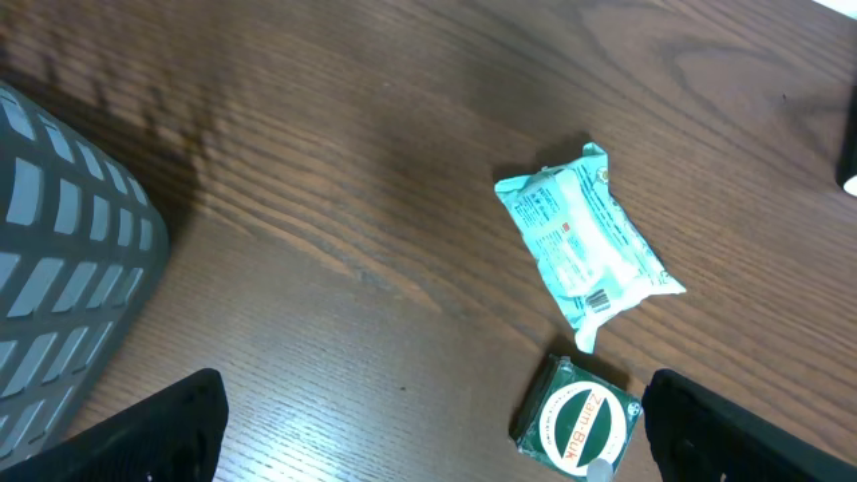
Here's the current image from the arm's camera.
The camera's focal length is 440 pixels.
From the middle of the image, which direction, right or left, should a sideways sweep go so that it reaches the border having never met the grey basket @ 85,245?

right

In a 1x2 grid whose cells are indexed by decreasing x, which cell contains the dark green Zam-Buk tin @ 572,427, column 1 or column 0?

column 0

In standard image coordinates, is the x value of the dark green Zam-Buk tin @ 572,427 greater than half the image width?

yes

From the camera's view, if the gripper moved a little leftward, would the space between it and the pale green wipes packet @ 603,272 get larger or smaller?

larger

